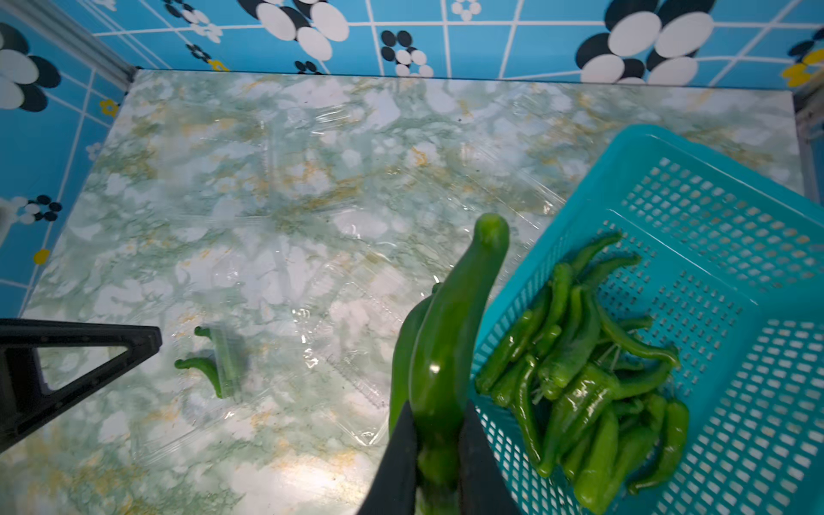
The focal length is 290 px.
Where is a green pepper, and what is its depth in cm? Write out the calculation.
Position in the image: (444, 342)
Opposite edges: (416, 339), (473, 351)
Apparent span = √((473 - 416)² + (351 - 339)²) = 58 px
Actual span ≈ 1.6 cm
Distance = focal length × actual span / apparent span = 290 × 1.6 / 58 = 8.0 cm
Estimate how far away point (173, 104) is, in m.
0.528
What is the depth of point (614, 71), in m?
0.412
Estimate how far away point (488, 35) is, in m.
0.405
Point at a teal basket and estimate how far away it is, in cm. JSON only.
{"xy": [725, 234], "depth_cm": 29.5}
